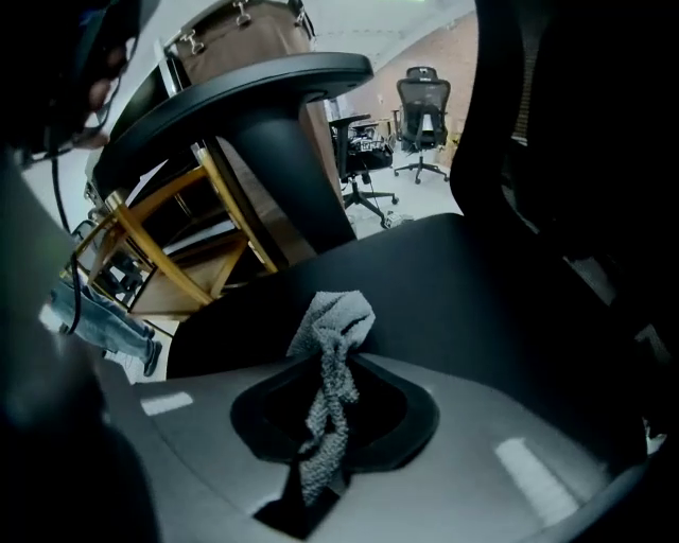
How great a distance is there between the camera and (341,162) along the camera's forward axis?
2.581ft

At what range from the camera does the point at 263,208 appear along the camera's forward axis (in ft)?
1.47

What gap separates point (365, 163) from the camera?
2.868 feet

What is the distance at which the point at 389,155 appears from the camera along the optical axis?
881 mm

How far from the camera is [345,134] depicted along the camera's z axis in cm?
68.0

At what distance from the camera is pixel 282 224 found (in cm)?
50.8

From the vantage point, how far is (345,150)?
74.0cm
